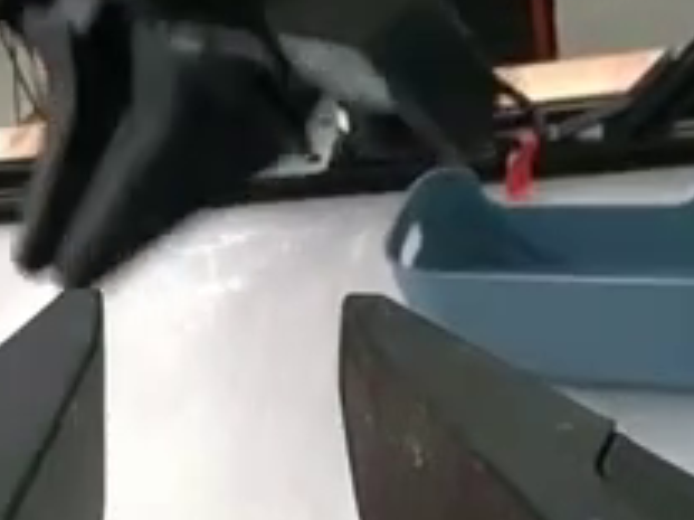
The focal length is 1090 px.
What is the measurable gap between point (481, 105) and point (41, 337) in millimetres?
201

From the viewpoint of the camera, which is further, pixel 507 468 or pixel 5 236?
pixel 5 236

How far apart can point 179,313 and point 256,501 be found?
157 millimetres

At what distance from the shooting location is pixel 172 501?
0.463m

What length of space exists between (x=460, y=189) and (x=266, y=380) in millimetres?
134

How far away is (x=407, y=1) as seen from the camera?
0.252 m

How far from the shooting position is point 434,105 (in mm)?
265

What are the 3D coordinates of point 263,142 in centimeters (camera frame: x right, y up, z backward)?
(-2.4, 3.3, -30.3)

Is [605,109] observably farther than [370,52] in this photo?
Yes

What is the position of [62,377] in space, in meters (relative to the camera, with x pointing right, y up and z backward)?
(-0.022, -0.009, -0.082)

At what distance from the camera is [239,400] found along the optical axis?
514mm

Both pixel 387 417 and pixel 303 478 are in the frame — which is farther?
pixel 303 478

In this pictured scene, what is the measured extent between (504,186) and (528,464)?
58.1cm

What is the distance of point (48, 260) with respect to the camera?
12.10 inches

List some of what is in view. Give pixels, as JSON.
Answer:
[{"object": "grey-blue bin", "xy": [588, 256]}]

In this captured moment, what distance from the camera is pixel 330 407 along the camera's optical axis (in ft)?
1.651

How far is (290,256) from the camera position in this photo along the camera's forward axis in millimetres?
619

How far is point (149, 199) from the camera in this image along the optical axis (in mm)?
294
